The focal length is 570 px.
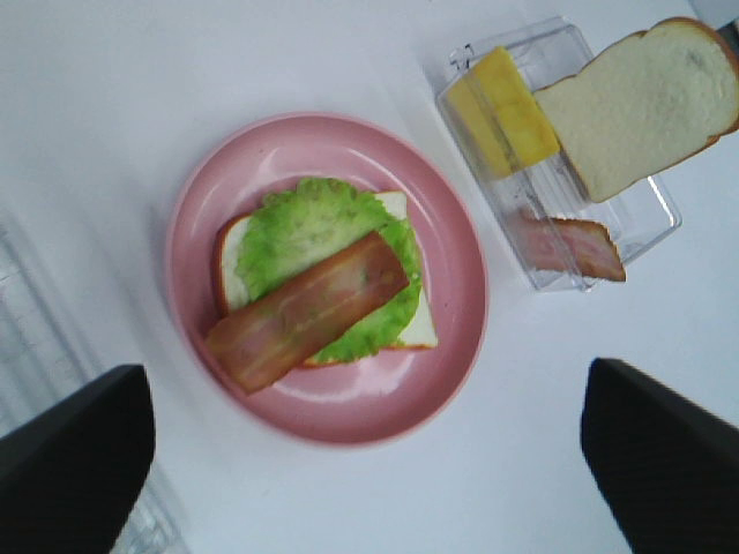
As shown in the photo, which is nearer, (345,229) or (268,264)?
(268,264)

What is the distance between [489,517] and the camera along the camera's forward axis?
38.6 cm

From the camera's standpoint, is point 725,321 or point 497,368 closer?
point 497,368

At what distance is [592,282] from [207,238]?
0.263 metres

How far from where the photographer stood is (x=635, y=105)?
17.20 inches

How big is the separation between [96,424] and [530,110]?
1.115 feet

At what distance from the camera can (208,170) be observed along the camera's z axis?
0.329m

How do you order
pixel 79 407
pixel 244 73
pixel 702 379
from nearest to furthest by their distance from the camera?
pixel 79 407 < pixel 244 73 < pixel 702 379

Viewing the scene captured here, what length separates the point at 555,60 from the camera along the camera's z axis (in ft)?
1.613

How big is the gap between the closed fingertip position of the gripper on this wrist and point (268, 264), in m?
0.216

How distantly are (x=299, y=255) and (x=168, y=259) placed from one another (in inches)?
2.89

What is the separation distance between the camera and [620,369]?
0.361 feet

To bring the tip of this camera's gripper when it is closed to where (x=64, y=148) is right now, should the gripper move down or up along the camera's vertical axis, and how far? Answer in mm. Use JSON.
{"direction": "up", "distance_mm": 89}

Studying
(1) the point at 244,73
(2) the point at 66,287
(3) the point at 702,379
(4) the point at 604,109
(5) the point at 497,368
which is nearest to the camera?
(2) the point at 66,287

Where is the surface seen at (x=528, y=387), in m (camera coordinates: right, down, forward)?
(0.120, 0.101, 0.426)

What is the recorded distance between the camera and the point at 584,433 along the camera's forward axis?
0.122 metres

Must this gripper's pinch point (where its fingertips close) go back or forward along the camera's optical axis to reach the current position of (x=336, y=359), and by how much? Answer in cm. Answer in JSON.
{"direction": "forward", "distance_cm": 21.7}

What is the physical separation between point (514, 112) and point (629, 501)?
12.55 inches

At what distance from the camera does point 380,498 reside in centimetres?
35.6

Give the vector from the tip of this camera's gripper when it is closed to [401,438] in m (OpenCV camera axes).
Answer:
(0.020, 0.078, 0.217)

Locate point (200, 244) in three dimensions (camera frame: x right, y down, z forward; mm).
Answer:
(-97, -4, 332)

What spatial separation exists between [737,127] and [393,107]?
0.245m

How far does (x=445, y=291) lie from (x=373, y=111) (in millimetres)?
142

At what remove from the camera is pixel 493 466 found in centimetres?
39.7

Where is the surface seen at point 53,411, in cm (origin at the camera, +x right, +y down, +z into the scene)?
(-5.2, 2.7, 9.6)

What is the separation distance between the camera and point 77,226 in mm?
314

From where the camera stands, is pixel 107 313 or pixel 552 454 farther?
pixel 552 454
